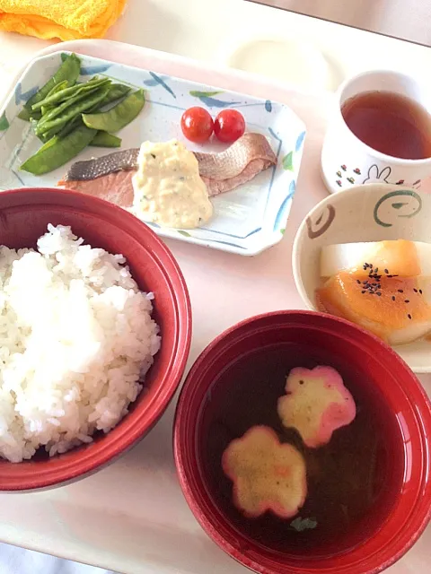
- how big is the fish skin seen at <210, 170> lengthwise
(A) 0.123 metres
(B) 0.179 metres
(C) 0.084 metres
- A
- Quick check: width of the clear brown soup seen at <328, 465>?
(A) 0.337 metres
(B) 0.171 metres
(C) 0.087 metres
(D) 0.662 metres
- C
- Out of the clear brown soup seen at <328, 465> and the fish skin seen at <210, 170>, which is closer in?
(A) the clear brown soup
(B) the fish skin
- A
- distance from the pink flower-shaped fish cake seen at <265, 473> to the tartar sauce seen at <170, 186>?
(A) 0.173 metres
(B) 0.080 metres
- A
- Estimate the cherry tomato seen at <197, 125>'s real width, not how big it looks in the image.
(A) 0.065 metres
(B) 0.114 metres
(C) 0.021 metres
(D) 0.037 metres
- C
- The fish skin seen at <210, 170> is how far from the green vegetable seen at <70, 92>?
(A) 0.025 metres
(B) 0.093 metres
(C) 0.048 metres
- B
